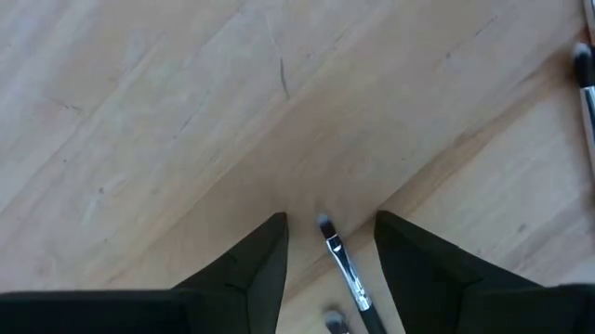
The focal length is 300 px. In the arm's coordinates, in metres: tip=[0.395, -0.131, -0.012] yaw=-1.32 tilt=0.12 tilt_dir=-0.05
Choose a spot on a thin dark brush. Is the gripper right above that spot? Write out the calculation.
Thin dark brush: at (325, 224)
Where the gripper would land: (327, 223)
Gap right in the image ≈ -0.003 m
Gap up in the image ≈ 0.006 m
Image right, in the arm's axes = (cos(yaw), sin(yaw)) = (cos(-1.32), sin(-1.32)) = (0.248, -0.969)
Image up, in the arm's axes = (-sin(yaw), cos(yaw)) = (0.969, 0.248)
Move = gap right * image right + gap up * image up = -0.003 * (0.248, -0.969) + 0.006 * (0.969, 0.248) = (0.005, 0.004) m
New position = tip + move = (0.395, -0.131) + (0.005, 0.004) = (0.400, -0.127) m
Distance to move = sqrt(0.005^2 + 0.004^2) = 0.006 m
Lined up (within 0.02 m)? 0.006 < 0.02, so yes
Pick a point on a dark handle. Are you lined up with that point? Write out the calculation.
Dark handle: at (370, 318)
Where the gripper would land: (327, 223)
Gap right in the image ≈ 0.013 m
Gap up in the image ≈ -0.027 m
Image right, in the arm's axes = (cos(yaw), sin(yaw)) = (cos(-1.32), sin(-1.32)) = (0.248, -0.969)
Image up, in the arm's axes = (-sin(yaw), cos(yaw)) = (0.969, 0.248)
Move = gap right * image right + gap up * image up = 0.013 * (0.248, -0.969) + (-0.027) * (0.969, 0.248) = (-0.023, -0.019) m
New position = tip + move = (0.395, -0.131) + (-0.023, -0.019) = (0.372, -0.150) m
Distance to move = sqrt((-0.023)^2 + (-0.019)^2) = 0.030 m
Lined up (within 0.02 m)? 0.030 >= 0.02, so no
